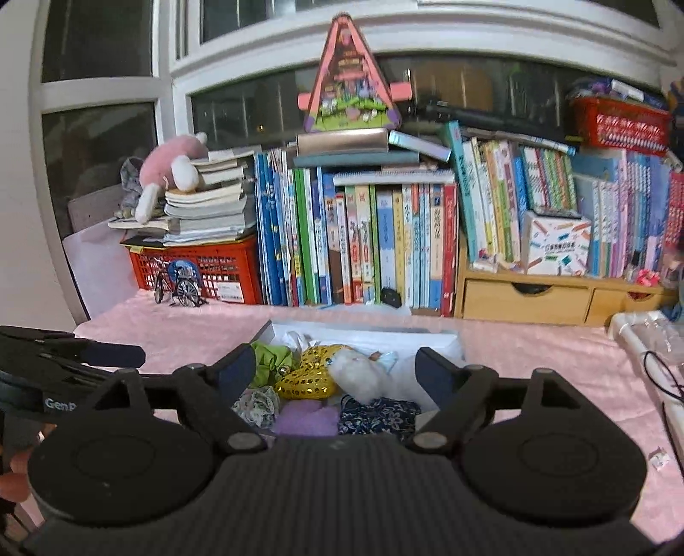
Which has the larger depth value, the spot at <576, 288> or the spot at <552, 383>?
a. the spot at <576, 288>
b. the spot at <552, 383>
a. the spot at <576, 288>
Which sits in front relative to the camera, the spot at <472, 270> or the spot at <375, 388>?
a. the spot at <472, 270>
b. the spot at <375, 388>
b. the spot at <375, 388>
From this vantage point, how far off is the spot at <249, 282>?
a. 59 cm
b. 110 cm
a. 59 cm
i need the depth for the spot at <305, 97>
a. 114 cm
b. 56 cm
b. 56 cm
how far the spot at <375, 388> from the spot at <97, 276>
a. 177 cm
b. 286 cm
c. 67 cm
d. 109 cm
c. 67 cm
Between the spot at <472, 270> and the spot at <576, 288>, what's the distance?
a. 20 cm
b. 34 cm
a. 20 cm
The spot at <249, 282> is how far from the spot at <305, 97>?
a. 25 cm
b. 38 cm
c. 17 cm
b. 38 cm
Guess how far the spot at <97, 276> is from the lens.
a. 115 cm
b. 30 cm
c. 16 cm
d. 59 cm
d. 59 cm
